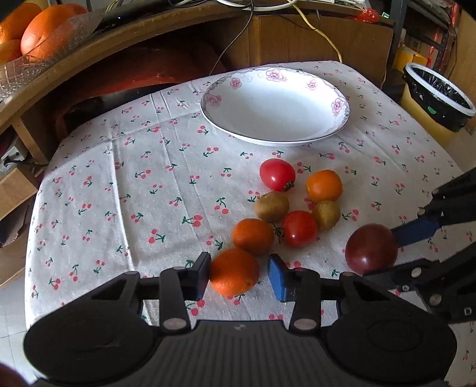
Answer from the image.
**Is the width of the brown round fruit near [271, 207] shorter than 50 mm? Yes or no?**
Yes

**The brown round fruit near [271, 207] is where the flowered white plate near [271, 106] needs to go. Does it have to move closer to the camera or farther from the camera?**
Closer

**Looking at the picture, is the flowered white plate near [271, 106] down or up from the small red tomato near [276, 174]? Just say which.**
Up

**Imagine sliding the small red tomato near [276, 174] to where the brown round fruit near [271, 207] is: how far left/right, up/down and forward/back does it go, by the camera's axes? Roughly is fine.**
Left by 7 mm / down by 29 mm / back by 16 mm

